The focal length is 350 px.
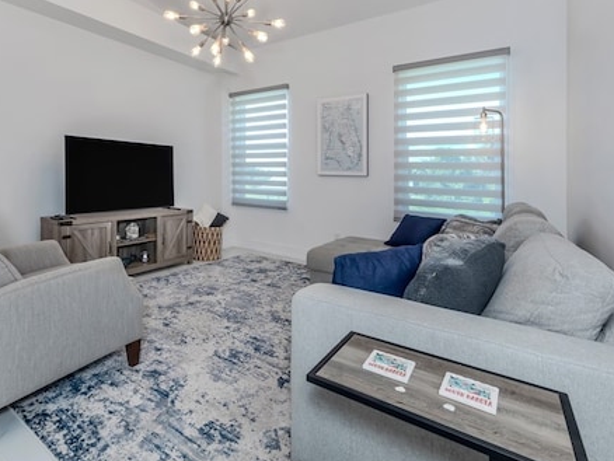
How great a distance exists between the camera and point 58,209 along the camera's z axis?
329 centimetres

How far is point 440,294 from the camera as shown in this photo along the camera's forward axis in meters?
1.24

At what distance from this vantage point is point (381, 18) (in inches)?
147

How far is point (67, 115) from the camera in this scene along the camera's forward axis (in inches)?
126

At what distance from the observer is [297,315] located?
1236 millimetres

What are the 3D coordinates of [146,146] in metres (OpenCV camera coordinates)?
(-1.86, -0.98, 3.77)

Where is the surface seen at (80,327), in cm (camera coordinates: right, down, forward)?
(-108, 45, 159)

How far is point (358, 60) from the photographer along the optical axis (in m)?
3.95

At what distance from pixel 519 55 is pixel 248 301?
3.22 m

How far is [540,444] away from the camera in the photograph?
74 cm

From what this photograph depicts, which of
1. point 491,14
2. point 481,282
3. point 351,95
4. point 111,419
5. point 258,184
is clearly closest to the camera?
point 481,282

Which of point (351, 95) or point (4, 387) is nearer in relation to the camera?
point (4, 387)

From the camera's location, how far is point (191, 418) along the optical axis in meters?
1.64

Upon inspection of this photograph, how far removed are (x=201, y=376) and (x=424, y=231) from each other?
2235mm

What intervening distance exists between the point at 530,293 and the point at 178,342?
193 cm

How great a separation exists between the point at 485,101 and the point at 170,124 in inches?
138

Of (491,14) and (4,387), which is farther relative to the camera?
(491,14)

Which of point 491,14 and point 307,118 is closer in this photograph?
point 491,14

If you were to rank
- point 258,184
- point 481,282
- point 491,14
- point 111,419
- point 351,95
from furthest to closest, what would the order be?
1. point 258,184
2. point 351,95
3. point 491,14
4. point 111,419
5. point 481,282

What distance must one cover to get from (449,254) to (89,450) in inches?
62.4

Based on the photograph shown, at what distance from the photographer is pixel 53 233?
298 cm

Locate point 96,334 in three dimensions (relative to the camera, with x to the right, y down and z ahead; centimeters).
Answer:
(-105, 50, 166)

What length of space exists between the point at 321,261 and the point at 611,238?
1.69m
